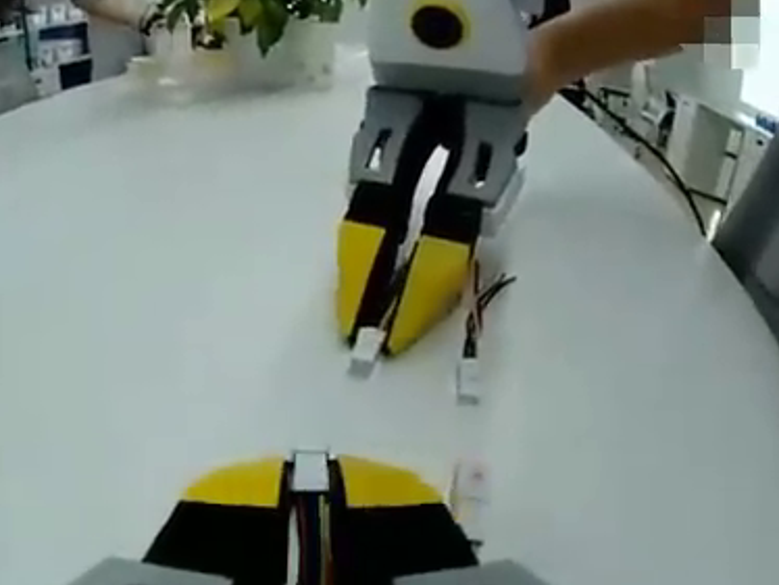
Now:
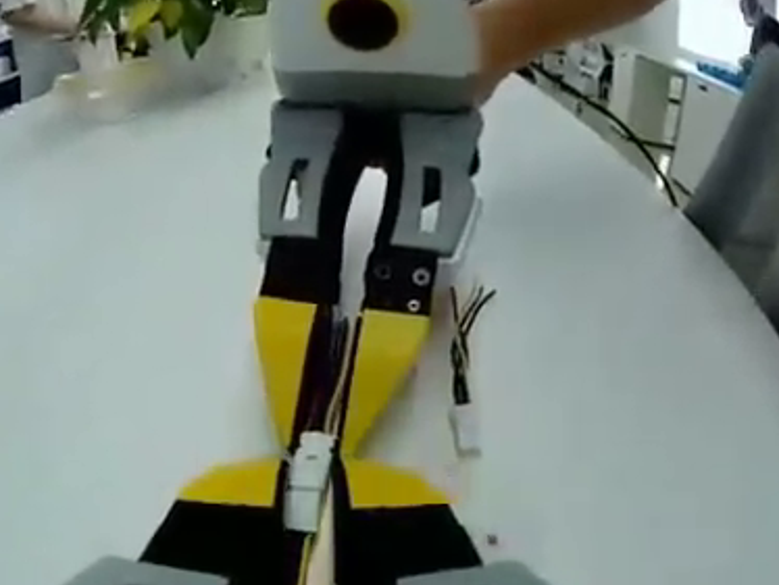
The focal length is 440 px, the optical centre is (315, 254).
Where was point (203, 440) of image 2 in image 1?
[232, 360]
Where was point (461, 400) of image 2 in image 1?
[469, 356]
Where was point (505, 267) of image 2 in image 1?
[528, 261]
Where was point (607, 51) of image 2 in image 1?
[670, 97]
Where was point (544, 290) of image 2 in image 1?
[562, 284]
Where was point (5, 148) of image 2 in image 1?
[76, 117]
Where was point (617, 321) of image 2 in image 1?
[627, 320]
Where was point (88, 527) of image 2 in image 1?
[111, 420]
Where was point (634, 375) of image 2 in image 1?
[636, 366]
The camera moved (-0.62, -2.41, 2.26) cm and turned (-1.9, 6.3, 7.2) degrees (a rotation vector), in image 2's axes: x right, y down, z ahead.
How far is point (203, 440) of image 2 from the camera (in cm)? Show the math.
In image 1: (232, 360)
Lens distortion: too large to triangulate
Estimated depth ≈ 14.1 cm
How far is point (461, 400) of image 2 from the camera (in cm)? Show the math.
In image 1: (469, 356)
Lens distortion: too large to triangulate
Estimated depth ≈ 14.5 cm
